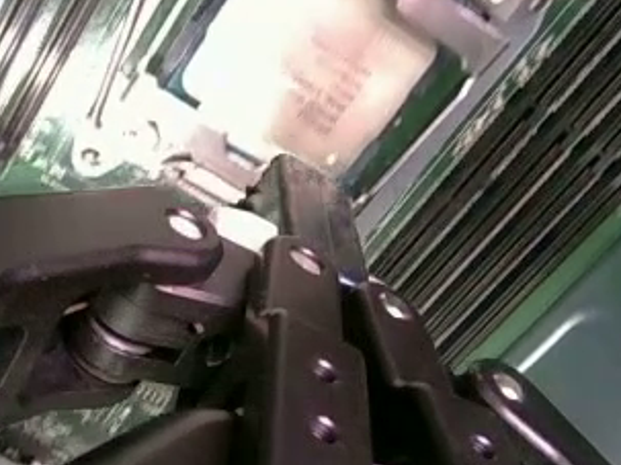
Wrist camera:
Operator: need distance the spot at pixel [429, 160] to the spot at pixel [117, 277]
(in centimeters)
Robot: 11 cm
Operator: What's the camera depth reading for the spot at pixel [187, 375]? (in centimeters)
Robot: 12 cm
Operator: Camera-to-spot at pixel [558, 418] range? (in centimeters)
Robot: 12 cm
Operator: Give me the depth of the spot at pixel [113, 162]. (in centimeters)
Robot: 19 cm
